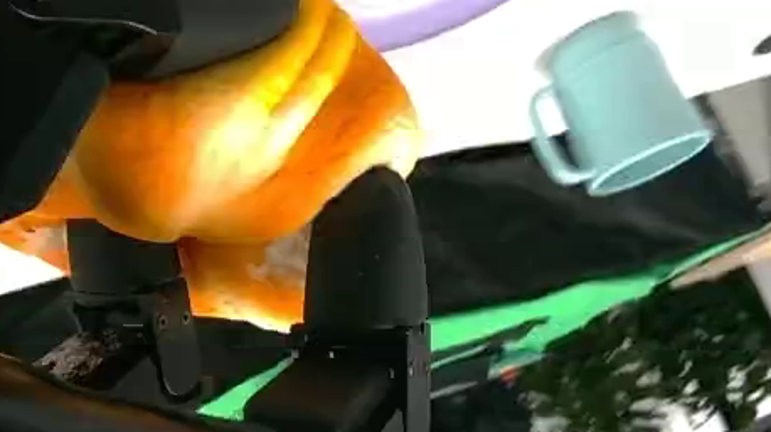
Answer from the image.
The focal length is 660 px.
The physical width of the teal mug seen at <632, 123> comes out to 3.7 inches.
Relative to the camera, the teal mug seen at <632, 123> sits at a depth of 16.0 inches.
